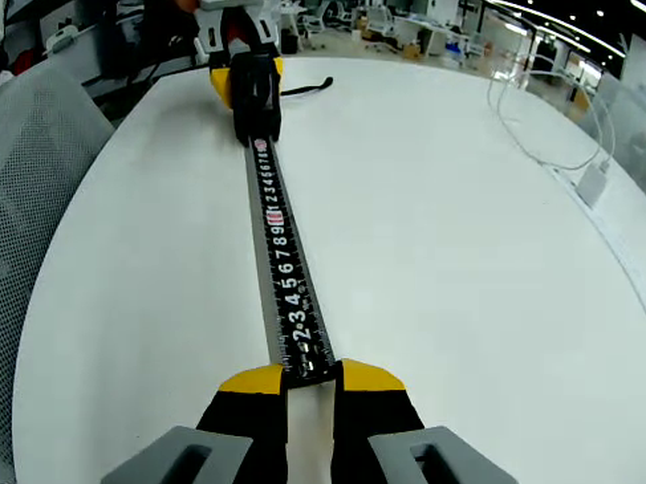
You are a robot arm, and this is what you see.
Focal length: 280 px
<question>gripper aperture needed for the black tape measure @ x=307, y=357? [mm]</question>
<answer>About 28 mm.</answer>
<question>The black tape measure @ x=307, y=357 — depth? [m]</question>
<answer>About 0.115 m.</answer>
